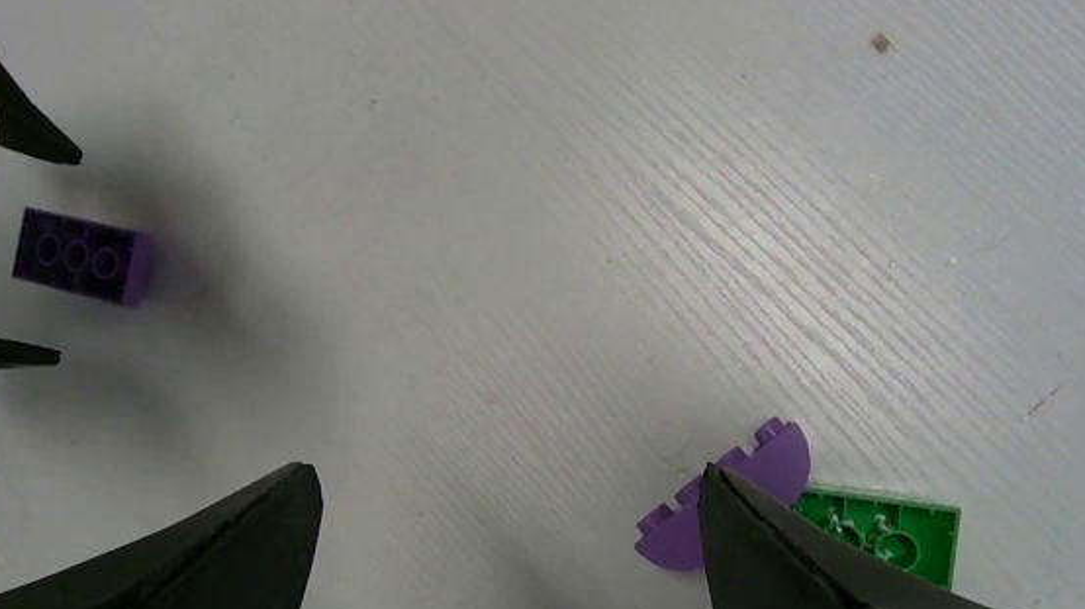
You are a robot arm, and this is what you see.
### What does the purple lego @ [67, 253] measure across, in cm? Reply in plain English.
The estimated width of the purple lego @ [67, 253] is 3.1 cm.

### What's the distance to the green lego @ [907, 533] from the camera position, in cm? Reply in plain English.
The image puts the green lego @ [907, 533] at a depth of 22.9 cm.

